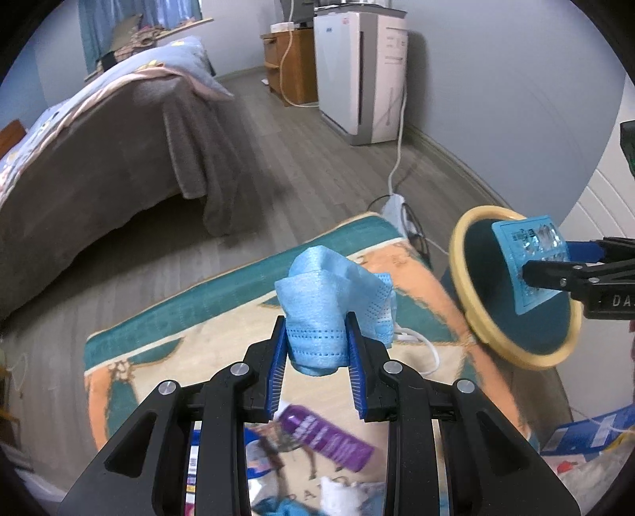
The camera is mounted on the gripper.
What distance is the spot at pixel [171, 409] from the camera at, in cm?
5.2 centimetres.

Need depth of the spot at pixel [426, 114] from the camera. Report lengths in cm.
77.4 centimetres.

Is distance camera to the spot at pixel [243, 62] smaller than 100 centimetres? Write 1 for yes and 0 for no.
0

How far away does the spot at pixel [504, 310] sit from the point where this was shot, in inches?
15.6 inches.

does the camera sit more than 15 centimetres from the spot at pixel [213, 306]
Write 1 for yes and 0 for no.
1

